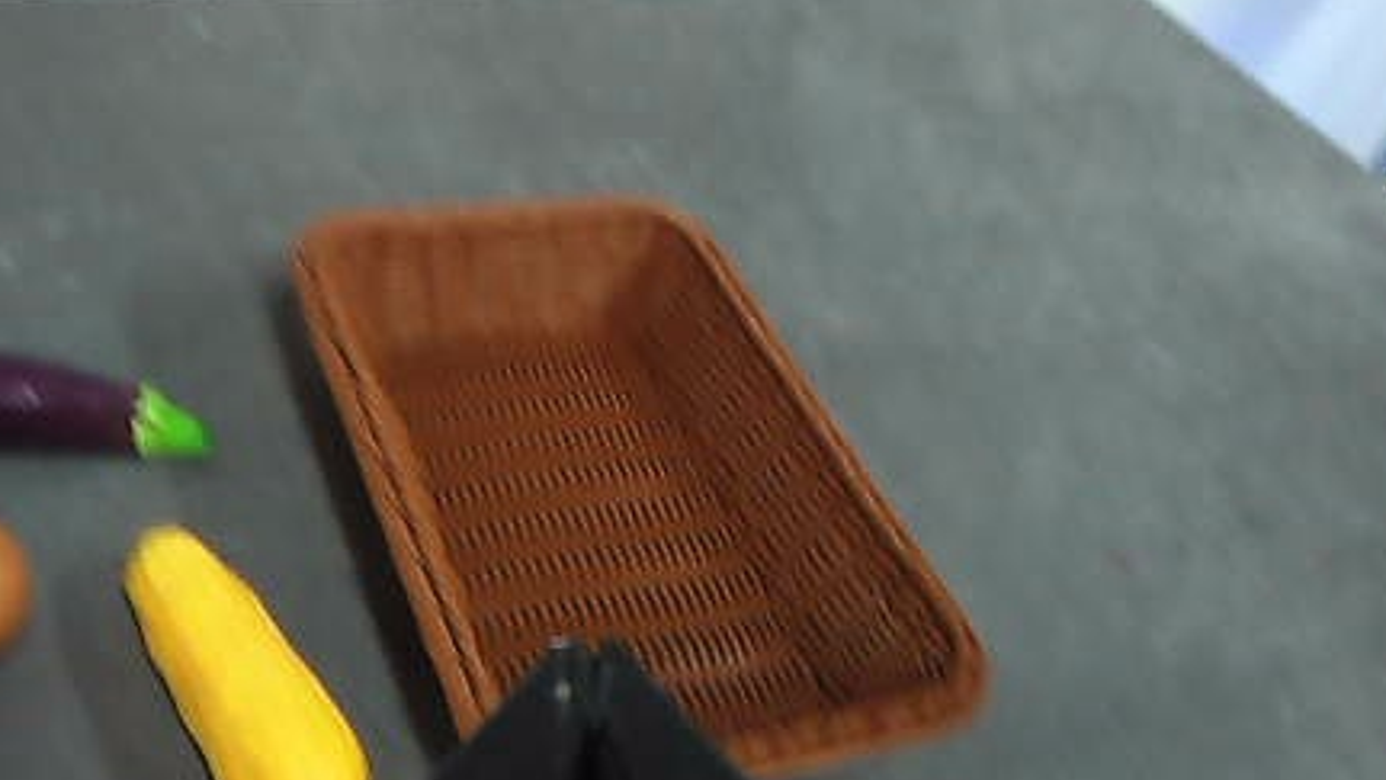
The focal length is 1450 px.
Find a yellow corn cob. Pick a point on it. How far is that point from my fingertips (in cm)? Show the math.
Where the fingertips would meet: pixel (584, 691), depth ≈ 13.3 cm
Yellow corn cob: pixel (287, 762), depth ≈ 44.8 cm
Forward = object depth − fingertip depth = 44.8 − 13.3 = 31.5 cm
Right of the fingertips ≈ -9.2 cm
Down from the fingertips ≈ 8.6 cm
Distance = √(forward² + right² + down²) = √(31.5² + (-9.2)² + 8.6²) = 33.9 cm
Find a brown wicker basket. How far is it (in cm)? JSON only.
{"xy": [601, 450], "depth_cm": 63.0}
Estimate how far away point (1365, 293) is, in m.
0.867
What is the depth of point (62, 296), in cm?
62.6
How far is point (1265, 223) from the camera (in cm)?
90.0
